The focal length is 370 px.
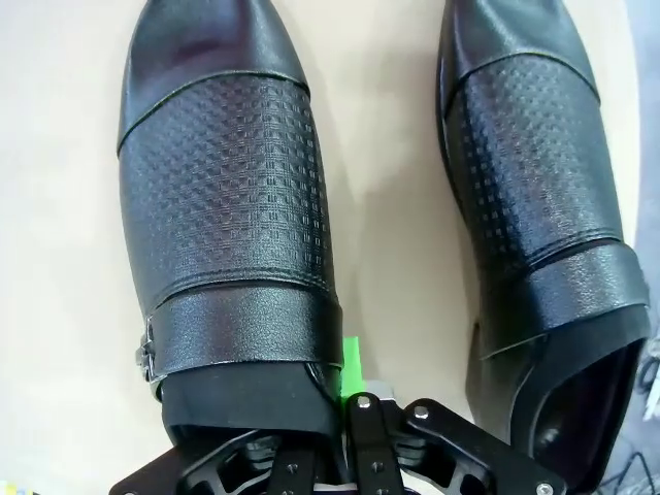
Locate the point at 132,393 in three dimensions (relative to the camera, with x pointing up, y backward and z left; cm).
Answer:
(-9.3, -21.5, 13.2)

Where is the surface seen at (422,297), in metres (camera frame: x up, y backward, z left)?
(-0.023, -0.196, -0.049)

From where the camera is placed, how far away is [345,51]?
0.511 ft

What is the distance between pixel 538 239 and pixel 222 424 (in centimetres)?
11.6

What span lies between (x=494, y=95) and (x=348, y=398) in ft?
0.401

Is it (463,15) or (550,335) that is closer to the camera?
(550,335)

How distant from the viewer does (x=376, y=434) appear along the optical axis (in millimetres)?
91

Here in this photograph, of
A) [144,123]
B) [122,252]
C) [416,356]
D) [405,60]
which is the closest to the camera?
[144,123]

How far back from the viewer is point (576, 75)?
123mm

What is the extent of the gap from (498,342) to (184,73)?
160 millimetres

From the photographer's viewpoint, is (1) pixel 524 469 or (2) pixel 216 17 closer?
(1) pixel 524 469

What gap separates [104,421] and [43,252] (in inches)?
5.23

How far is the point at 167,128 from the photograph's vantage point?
0.412 feet

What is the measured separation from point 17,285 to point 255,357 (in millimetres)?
211

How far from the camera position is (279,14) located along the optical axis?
14.9 centimetres

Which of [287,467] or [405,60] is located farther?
[405,60]

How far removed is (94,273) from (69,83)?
0.110 meters

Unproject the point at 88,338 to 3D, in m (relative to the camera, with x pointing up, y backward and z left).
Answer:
(-0.054, -0.202, 0.155)

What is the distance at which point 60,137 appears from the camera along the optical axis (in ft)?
0.532

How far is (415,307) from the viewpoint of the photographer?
19.8 centimetres

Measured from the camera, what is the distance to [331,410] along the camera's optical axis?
10.1 centimetres

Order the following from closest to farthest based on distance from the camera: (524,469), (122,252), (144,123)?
(524,469) < (144,123) < (122,252)

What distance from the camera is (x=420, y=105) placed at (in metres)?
0.164
